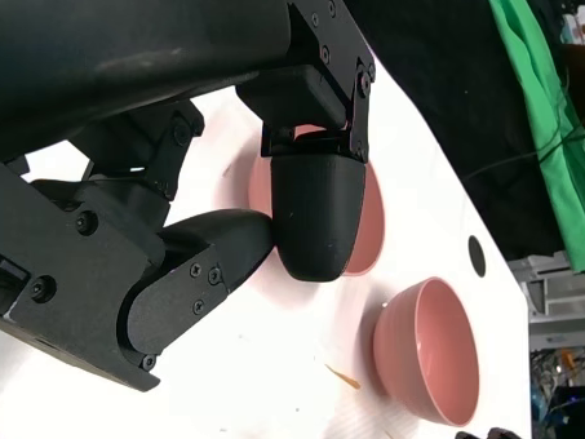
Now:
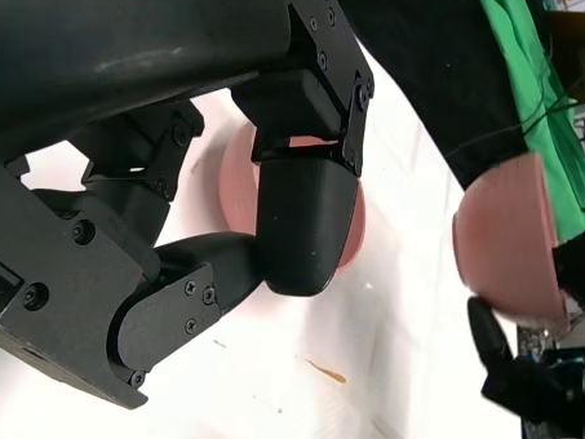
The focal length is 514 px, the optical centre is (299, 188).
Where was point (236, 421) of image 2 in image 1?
[258, 414]
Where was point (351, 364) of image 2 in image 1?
[367, 372]
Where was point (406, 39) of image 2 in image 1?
[425, 65]
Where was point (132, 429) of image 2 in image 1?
[163, 410]
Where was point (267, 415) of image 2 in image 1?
[287, 411]
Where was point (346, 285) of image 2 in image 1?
[364, 295]
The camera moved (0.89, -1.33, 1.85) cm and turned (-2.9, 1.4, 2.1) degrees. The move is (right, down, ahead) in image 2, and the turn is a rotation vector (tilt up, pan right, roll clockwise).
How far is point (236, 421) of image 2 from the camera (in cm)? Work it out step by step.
Match in image 1: (258, 414)
Lens distortion: small
Corrected for the turn = (258, 414) rotated by (2.9, -1.4, -2.1) degrees = (254, 386)
Parallax in y = 386 - 421 = -35 px
Pixels from centre = 386 - 188 = 198 px
Depth = (focal length * move down - pixels from centre * move ahead) / parallax = (514 * (-1.33) - 198 * 1.85) / (-35) = (-683.62 - 366.3) / (-35) = -1049.92 / (-35) = 30.0 cm
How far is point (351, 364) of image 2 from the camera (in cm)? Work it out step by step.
Match in image 1: (367, 372)
Lens distortion: small
Corrected for the turn = (367, 372) rotated by (2.9, -1.4, -2.1) degrees = (359, 340)
Parallax in y = 340 - 364 = -24 px
Pixels from centre = 340 - 188 = 152 px
Depth = (focal length * move down - pixels from centre * move ahead) / parallax = (514 * (-1.33) - 152 * 1.85) / (-24) = (-683.62 - 281.2) / (-24) = -964.82 / (-24) = 40.2 cm
